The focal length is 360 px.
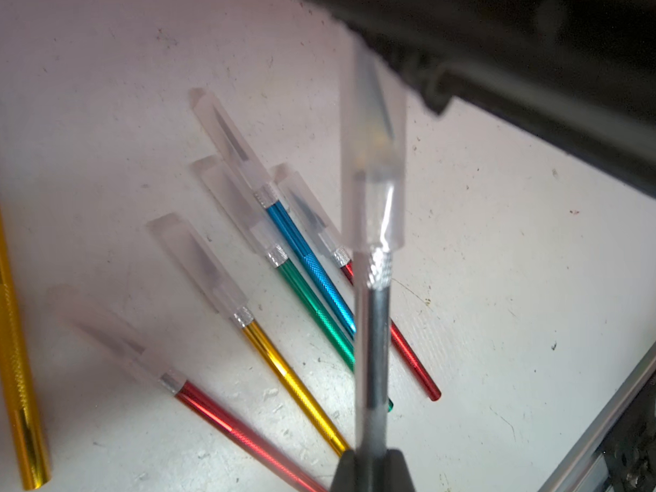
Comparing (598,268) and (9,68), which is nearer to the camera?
(9,68)

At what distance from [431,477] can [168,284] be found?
0.172 metres

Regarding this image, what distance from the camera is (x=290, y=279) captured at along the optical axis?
171 mm

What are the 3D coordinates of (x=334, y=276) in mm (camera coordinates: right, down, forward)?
(4, 15, 181)

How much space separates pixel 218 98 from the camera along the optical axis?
16.7cm

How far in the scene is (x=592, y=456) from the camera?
25.6cm

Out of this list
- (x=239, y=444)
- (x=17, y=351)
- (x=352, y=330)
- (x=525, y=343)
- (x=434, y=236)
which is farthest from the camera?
(x=525, y=343)

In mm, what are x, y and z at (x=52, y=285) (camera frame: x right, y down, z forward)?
(-98, 14, 140)

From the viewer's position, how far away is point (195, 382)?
0.155 m

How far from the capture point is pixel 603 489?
10.17 inches

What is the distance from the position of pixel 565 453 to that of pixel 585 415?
0.115 feet

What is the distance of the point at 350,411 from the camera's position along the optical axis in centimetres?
18.0

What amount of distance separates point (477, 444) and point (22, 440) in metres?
0.220

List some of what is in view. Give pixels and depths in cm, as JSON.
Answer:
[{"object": "silver knife", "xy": [371, 370], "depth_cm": 7.6}, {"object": "red knife", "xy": [241, 439], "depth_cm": 15.4}, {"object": "green knife", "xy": [318, 317], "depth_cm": 17.4}, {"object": "lone gold knife", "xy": [7, 343], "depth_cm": 13.2}, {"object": "blue knife", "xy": [313, 272], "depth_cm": 17.3}]

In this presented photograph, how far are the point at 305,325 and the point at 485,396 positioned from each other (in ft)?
0.430

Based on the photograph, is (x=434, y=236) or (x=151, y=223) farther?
(x=434, y=236)

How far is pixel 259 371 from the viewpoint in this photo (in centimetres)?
16.6

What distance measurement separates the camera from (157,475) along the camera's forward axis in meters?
0.147
